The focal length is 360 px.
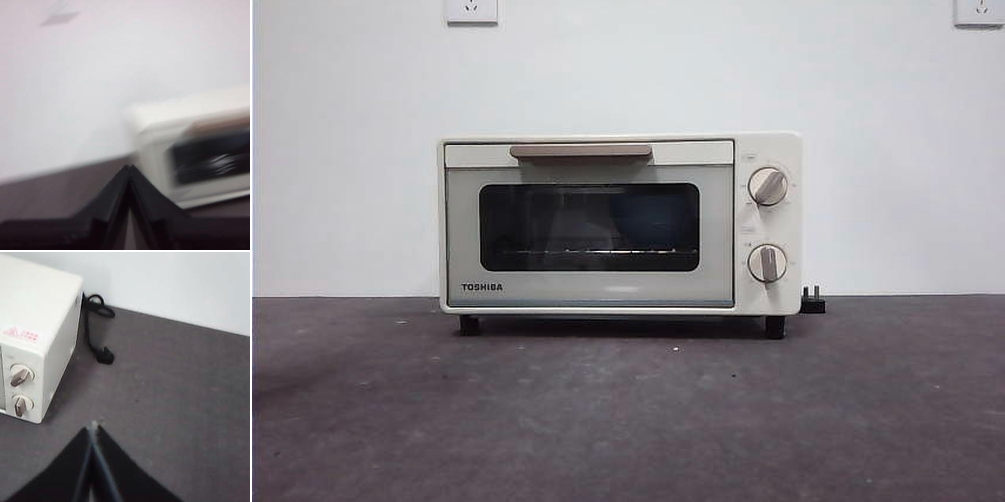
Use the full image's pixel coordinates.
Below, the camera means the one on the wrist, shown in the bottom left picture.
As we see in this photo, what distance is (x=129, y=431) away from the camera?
0.681 metres

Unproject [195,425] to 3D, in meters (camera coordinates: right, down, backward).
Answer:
(0.140, 0.095, -0.727)

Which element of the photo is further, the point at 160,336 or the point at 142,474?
the point at 160,336

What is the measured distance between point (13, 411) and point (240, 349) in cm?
58.8

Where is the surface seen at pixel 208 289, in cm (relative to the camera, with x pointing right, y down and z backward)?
(19.7, -20.8, -86.1)

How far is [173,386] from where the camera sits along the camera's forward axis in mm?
782

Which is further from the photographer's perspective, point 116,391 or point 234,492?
point 116,391

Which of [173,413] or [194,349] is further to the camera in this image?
[194,349]

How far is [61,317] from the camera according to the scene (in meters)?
0.539

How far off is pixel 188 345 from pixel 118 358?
0.635 feet

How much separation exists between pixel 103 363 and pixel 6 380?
0.280 metres

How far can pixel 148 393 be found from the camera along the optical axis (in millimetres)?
752

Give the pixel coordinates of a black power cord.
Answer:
(104,357)

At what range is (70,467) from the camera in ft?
0.316

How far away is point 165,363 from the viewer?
0.823m

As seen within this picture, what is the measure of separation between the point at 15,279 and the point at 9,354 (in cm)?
15.3

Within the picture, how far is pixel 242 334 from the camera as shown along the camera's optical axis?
37.58 inches

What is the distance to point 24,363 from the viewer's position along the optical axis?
49.8 centimetres
